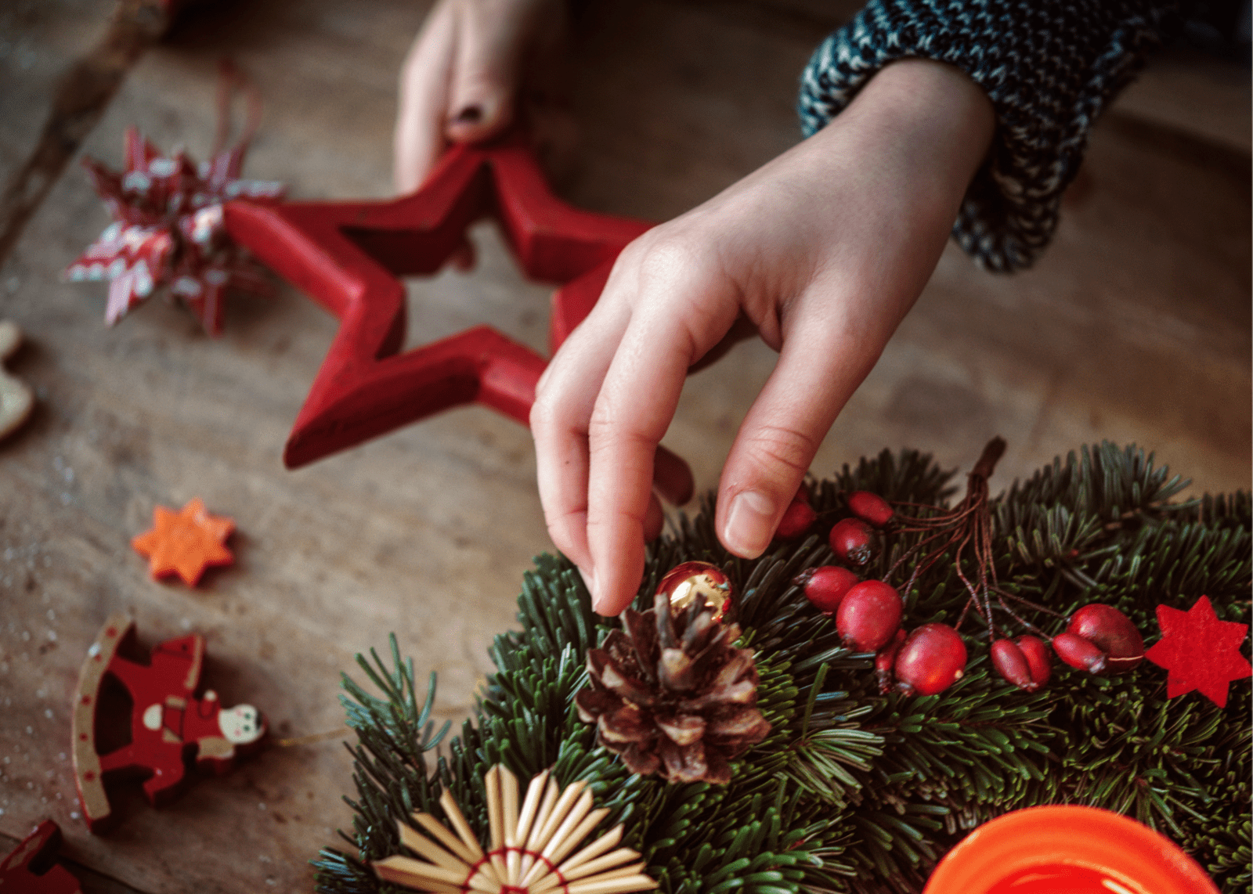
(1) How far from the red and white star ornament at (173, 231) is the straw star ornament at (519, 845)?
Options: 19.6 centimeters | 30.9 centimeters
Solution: 30.9 centimeters
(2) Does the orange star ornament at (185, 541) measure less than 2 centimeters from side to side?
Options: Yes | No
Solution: No
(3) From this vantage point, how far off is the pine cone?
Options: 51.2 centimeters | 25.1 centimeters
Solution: 25.1 centimeters
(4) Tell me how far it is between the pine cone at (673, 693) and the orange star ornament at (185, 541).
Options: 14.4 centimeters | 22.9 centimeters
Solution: 22.9 centimeters
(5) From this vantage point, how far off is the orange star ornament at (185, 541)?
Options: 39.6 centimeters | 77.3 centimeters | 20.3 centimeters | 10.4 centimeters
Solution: 39.6 centimeters
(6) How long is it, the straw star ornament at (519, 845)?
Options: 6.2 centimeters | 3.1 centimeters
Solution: 6.2 centimeters
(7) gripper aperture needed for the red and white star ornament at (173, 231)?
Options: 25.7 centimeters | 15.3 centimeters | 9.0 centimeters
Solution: 9.0 centimeters
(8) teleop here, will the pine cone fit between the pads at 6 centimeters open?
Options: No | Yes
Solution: Yes
